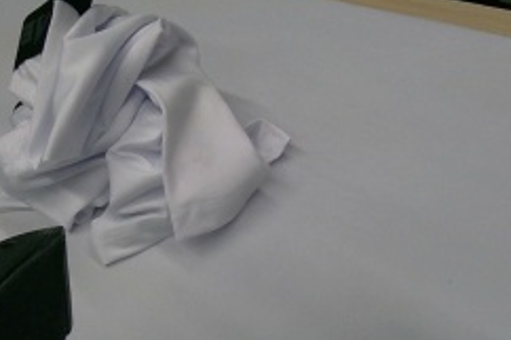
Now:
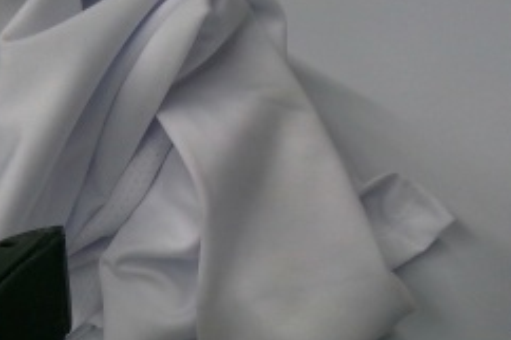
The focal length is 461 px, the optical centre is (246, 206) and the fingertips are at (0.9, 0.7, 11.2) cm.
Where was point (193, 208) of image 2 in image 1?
[157, 124]
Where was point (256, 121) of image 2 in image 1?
[186, 87]
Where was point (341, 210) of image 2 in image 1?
[230, 125]
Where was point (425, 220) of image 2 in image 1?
[277, 142]
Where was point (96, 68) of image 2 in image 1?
[108, 55]
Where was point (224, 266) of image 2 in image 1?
[174, 147]
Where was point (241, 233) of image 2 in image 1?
[182, 133]
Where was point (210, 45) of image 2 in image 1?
[162, 50]
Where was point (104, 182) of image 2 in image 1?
[106, 118]
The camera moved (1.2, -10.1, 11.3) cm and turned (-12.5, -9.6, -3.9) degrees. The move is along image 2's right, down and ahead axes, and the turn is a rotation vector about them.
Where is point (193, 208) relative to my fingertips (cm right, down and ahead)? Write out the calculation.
In image 1: (157, 124)
Lens distortion: small
Corrected for the turn = (157, 124) rotated by (12.5, 9.6, 3.9) degrees = (242, 13)
Disparity in y = 13 - 208 = -195 px
Pixels from centre = 13 - 206 = -193 px
Depth = (focal length * move down - pixels from centre * move ahead) / disparity = (461 * (-10.1) - (-193) * 11.3) / (-195) = (-4656.1 - (-2180.9)) / (-195) = -2475.2 / (-195) = 12.7 cm
Right of the camera = (x - centre x) * depth / focal length = (193 - 246) * 12.7 / 461 = -1.5 cm
Down from the camera = (y - centre y) * depth / focal length = (208 - 206) * 12.7 / 461 = 0.1 cm
From the fingertips = (right, down, depth) - fingertips = (-1.5, 0.1, 12.7) - (0.9, 0.7, 11.2) = (-2.4, -0.6, 1.5) cm
Between the fingers? no
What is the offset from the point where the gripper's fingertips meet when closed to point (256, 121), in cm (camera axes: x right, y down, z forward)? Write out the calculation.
In image 1: (186, 87)
Lens distortion: small
Corrected for the turn = (186, 87) rotated by (12.5, 9.6, 3.9) degrees = (275, -29)
Disparity in y = -29 - 121 = -150 px
Pixels from centre = -29 - 206 = -235 px
Depth = (focal length * move down - pixels from centre * move ahead) / disparity = (461 * (-10.1) - (-235) * 11.3) / (-150) = (-4656.1 - (-2655.5)) / (-150) = -2000.6 / (-150) = 13.3 cm
Right of the camera = (x - centre x) * depth / focal length = (256 - 246) * 13.3 / 461 = 0.3 cm
Down from the camera = (y - centre y) * depth / focal length = (121 - 206) * 13.3 / 461 = -2.5 cm
From the fingertips = (right, down, depth) - fingertips = (0.3, -2.5, 13.3) - (0.9, 0.7, 11.2) = (-0.6, -3.2, 2.1) cm
Between the fingers? no
